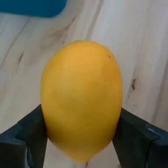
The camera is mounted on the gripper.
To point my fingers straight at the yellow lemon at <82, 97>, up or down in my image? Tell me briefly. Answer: Up, in the image.
